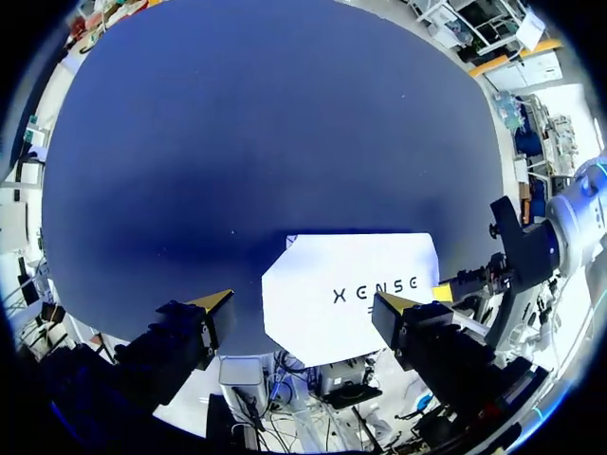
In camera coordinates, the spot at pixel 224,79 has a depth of 20.3 centimeters.
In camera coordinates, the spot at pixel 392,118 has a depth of 26.6 centimeters.
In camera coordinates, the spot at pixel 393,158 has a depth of 26.8 centimeters.
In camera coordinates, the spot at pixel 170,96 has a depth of 18.6 centimeters.
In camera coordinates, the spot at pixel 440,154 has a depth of 29.6 centimeters.
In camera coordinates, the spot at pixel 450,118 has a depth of 30.5 centimeters.
